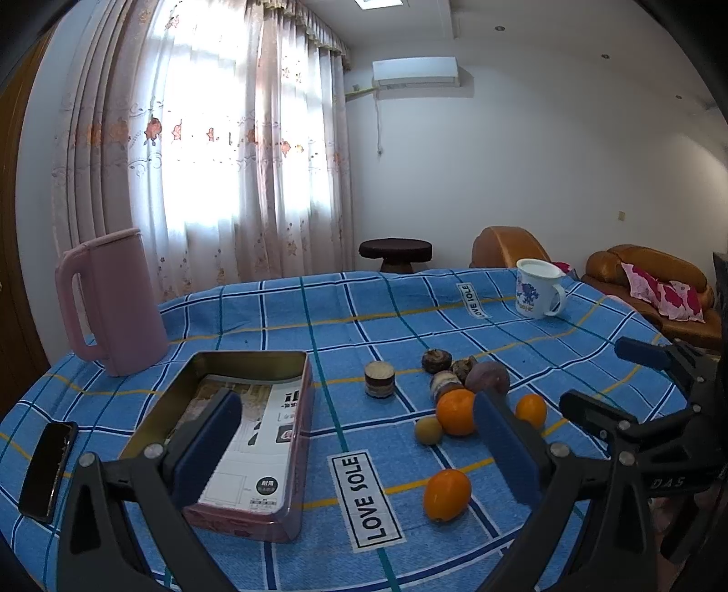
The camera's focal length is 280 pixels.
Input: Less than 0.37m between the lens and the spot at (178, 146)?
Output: No
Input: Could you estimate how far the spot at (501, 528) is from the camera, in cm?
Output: Approximately 13.4cm
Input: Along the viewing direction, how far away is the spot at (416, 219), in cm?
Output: Approximately 248.8cm
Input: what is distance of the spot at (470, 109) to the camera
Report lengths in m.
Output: Approximately 1.905m
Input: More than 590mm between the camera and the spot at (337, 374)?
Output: No
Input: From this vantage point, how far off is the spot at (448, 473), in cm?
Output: Approximately 16.6cm
